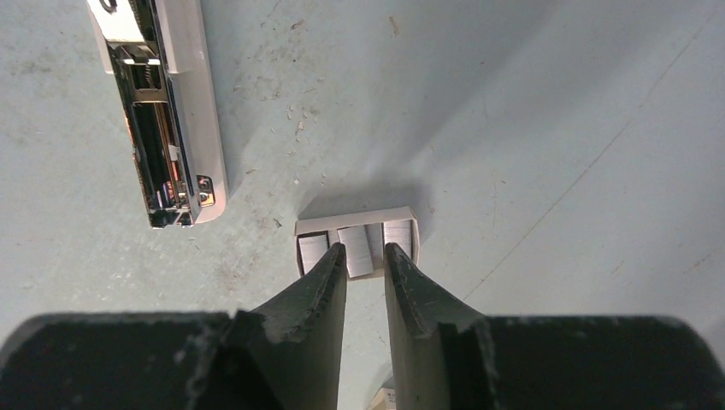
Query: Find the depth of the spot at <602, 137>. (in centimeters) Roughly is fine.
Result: From the lens, the spot at <602, 137> is about 18 cm away.
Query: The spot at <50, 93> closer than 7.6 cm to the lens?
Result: no
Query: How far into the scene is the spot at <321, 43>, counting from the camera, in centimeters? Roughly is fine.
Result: Along the camera's viewing axis, the spot at <321, 43> is 14 cm out.
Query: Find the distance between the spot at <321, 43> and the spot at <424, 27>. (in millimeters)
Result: The spot at <321, 43> and the spot at <424, 27> are 41 mm apart.
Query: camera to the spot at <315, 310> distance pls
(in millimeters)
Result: Relative to the camera, the spot at <315, 310> sits at a depth of 83 mm.
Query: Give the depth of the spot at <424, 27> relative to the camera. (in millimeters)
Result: From the lens, the spot at <424, 27> is about 144 mm away.
